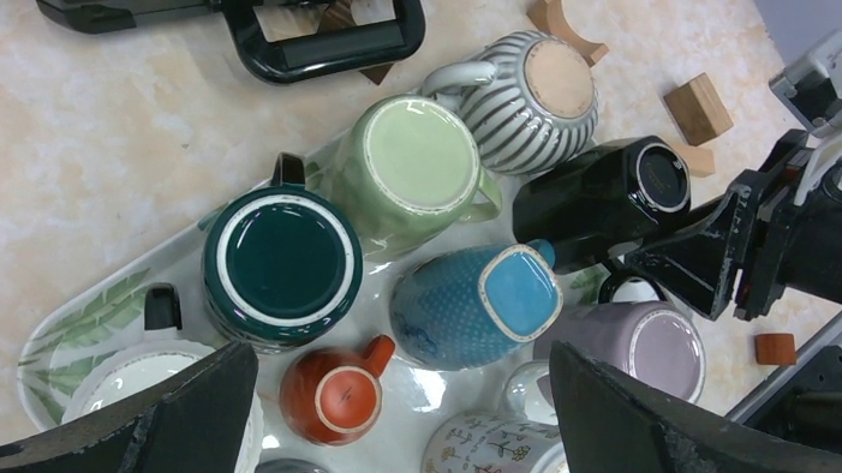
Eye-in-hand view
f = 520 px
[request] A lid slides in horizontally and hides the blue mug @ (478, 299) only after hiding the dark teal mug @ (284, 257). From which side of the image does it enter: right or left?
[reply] left
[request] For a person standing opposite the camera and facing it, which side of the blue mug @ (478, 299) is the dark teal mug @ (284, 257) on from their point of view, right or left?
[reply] right
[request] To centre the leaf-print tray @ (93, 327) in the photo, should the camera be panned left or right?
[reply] left
